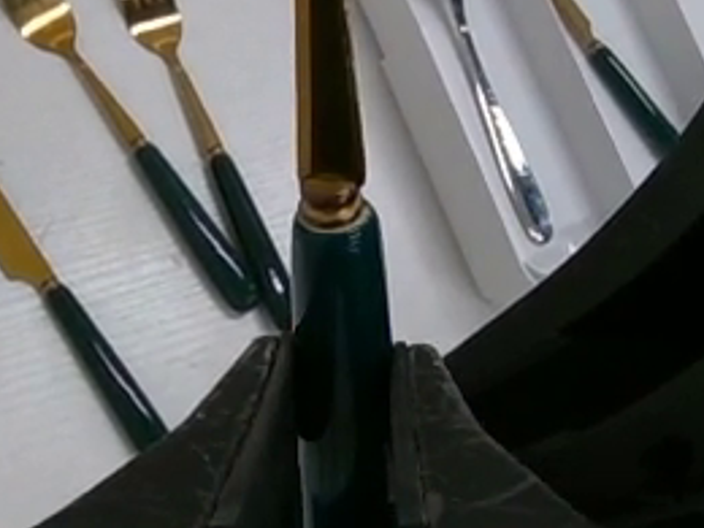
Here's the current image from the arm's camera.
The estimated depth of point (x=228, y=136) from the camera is 46.6 centimeters.
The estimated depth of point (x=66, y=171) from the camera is 43.5 centimeters.
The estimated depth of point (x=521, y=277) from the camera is 46.5 centimeters.
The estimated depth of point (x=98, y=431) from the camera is 41.6 centimeters.
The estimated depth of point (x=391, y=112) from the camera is 50.1 centimeters.
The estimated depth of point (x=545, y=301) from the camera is 15.7 centimeters.
